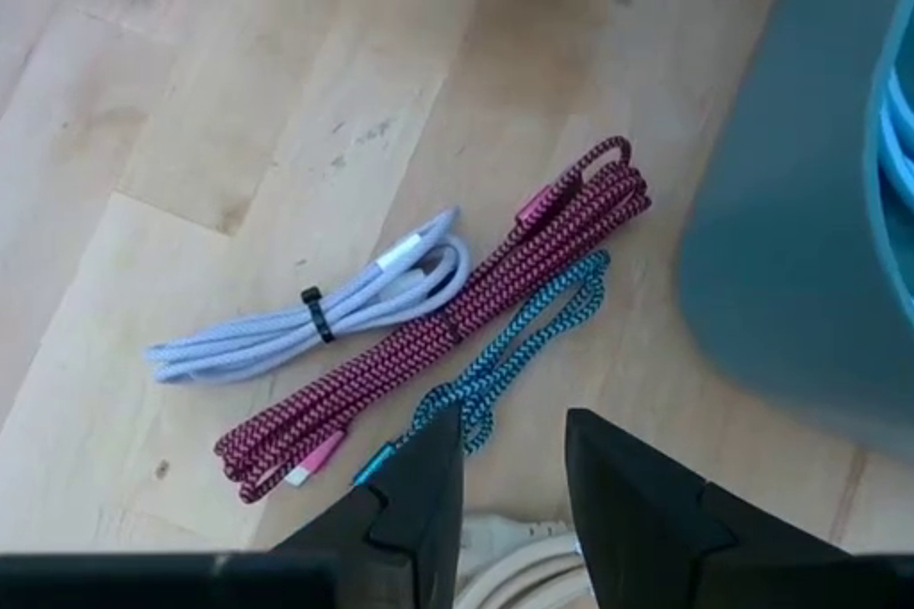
> left or right to line up w/ the pink USB plug located at [316, 461]?
left
